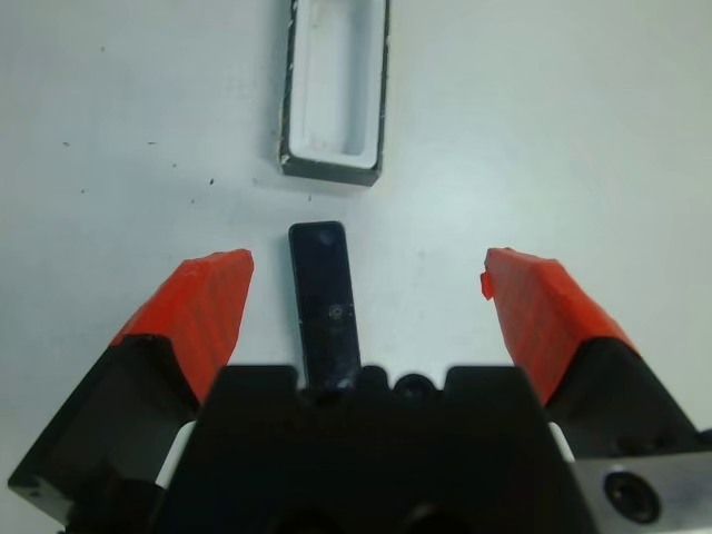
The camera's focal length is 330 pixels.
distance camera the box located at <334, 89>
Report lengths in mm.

The camera is 175 millimetres from the box located at <334, 89>.

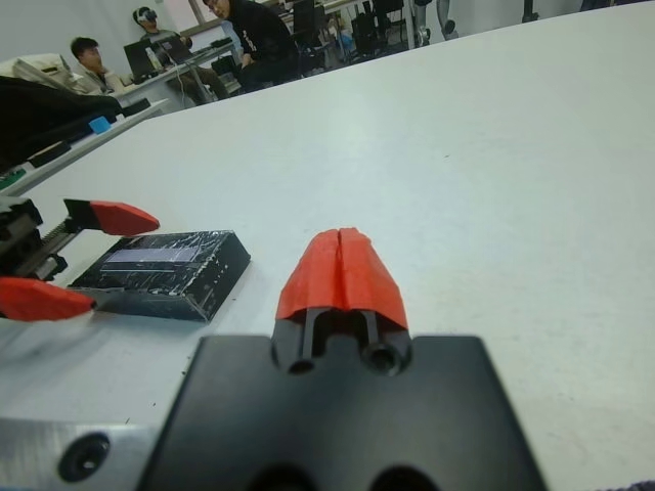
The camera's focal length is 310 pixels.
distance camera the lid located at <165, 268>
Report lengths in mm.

The camera is 188 millimetres from the lid located at <165, 268>.

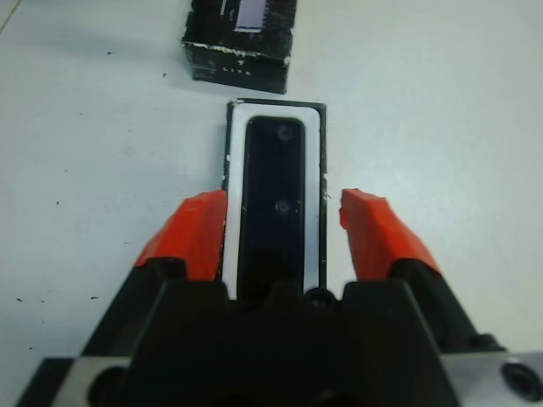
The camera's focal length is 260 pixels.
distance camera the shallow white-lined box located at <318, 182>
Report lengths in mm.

The camera is 124 millimetres from the shallow white-lined box located at <318, 182>.

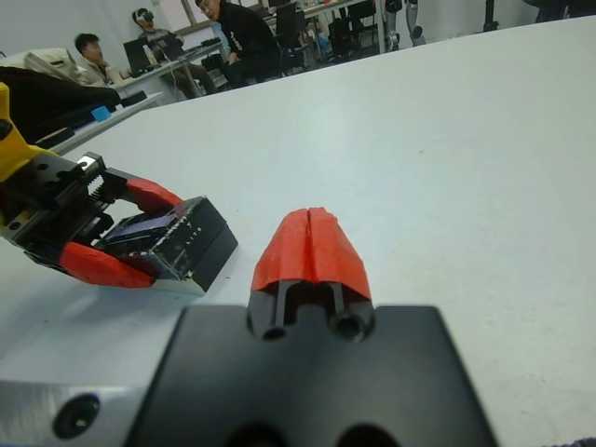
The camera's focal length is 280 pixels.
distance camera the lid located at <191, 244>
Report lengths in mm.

The camera is 174 millimetres from the lid located at <191, 244>.

